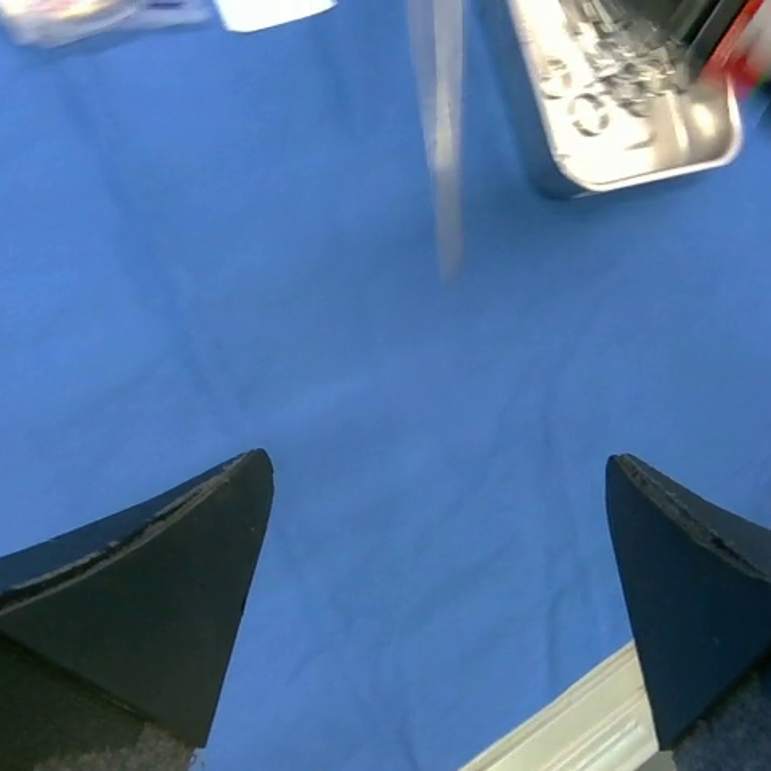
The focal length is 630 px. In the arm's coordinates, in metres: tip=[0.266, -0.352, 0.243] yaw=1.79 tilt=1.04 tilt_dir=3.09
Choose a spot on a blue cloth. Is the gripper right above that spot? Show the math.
Blue cloth: pixel (195, 280)
Spot straight below the gripper: (289, 456)
Error right in the picture: about -0.053 m
Error up in the picture: about 0.093 m
Picture right, in the arm's axes = (cos(yaw), sin(yaw)) = (cos(1.79), sin(1.79)) = (-0.217, 0.976)
Picture up, in the arm's axes = (-sin(yaw), cos(yaw)) = (-0.976, -0.217)
Move = error right * picture right + error up * picture up = -0.053 * (-0.217, 0.976) + 0.093 * (-0.976, -0.217) = (-0.079, -0.072) m
Goal = tip + move = (0.266, -0.352) + (-0.079, -0.072) = (0.187, -0.424) m
Length of the move = sqrt((-0.079)^2 + (-0.072)^2) = 0.107 m
Lined up (within 0.02 m)? 0.107 >= 0.02, so no
